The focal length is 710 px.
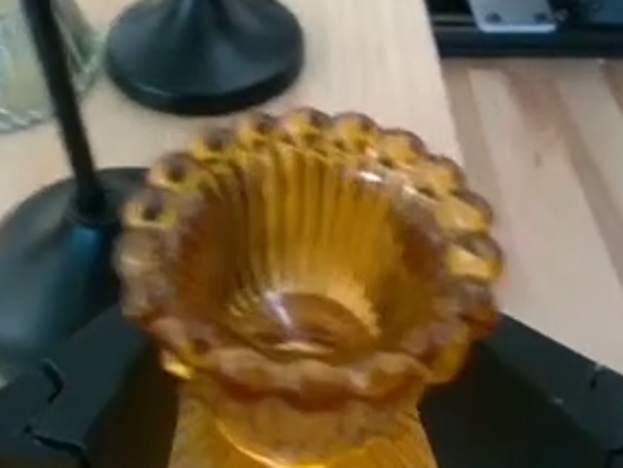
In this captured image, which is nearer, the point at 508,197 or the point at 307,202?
the point at 307,202

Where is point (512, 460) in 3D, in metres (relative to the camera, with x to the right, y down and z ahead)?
(0.021, 0.023, 0.078)

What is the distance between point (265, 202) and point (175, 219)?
1.4cm

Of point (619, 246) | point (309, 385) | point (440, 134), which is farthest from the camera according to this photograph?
point (619, 246)

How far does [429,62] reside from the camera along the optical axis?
0.246m

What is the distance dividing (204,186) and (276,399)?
2.6 centimetres

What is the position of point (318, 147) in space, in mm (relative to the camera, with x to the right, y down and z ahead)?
(1, -11, 87)

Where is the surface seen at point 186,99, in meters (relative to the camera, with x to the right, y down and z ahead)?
(-0.040, -0.042, 0.218)

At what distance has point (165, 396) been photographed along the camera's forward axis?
8.8 cm

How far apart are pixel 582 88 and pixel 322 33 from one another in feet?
0.913

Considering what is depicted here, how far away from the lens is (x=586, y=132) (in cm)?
44.6

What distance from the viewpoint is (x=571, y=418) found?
68 millimetres

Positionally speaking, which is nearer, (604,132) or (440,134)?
(440,134)

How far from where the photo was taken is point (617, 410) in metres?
0.070

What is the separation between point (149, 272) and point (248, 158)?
0.064ft

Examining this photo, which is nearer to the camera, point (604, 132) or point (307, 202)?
point (307, 202)

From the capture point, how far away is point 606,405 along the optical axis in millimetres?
71

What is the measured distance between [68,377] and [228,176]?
1.18 inches

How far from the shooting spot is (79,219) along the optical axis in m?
0.154

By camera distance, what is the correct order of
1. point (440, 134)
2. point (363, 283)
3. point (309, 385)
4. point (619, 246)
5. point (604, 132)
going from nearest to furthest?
point (309, 385)
point (363, 283)
point (440, 134)
point (619, 246)
point (604, 132)

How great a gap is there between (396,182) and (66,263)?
0.095 m

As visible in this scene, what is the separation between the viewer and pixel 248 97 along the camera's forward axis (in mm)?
224

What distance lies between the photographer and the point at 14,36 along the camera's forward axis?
0.206 m
